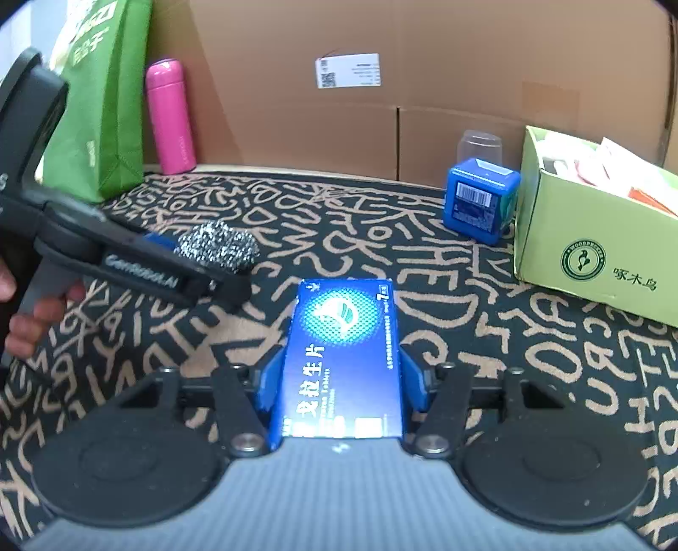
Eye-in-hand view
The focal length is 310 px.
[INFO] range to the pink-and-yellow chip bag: No pink-and-yellow chip bag visible.
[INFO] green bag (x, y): (98, 106)
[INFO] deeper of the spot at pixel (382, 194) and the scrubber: The spot at pixel (382, 194).
